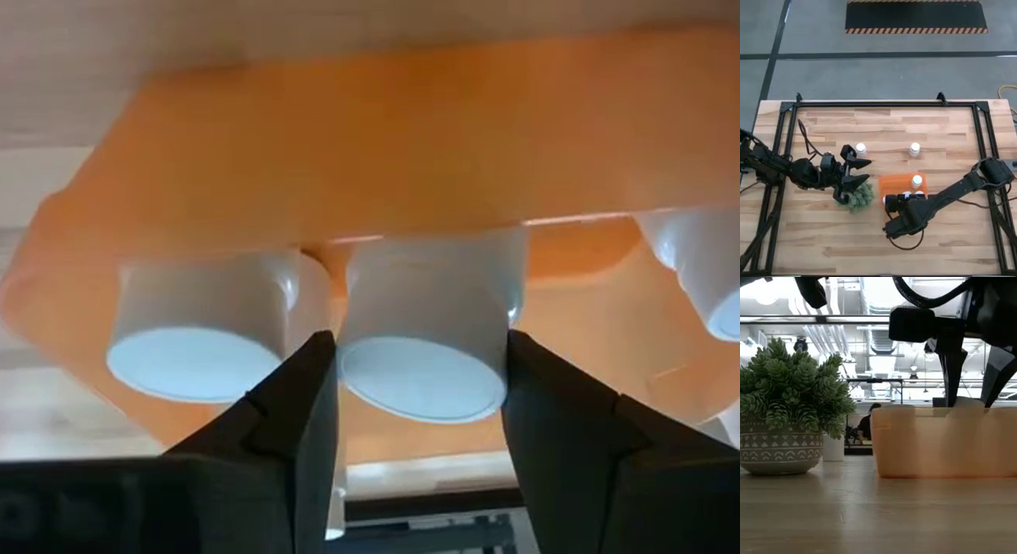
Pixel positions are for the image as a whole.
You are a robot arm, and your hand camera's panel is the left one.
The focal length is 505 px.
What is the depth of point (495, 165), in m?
0.09
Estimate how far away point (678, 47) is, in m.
0.12
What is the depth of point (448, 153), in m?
0.10
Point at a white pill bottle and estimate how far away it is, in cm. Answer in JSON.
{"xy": [428, 321], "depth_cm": 9.3}
